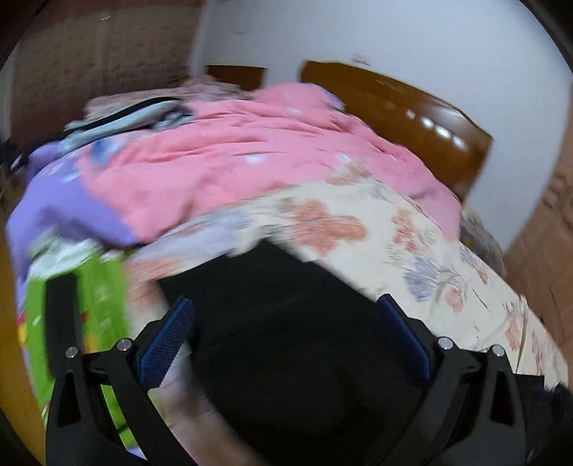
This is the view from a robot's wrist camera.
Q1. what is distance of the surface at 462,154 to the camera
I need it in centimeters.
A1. 108.0

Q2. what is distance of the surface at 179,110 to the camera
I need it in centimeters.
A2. 55.0

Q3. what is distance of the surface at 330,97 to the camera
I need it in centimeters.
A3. 139.5

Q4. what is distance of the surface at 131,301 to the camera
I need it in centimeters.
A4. 15.5

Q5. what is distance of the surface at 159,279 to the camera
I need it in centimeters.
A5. 16.4

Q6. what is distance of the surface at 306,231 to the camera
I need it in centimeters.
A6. 29.5

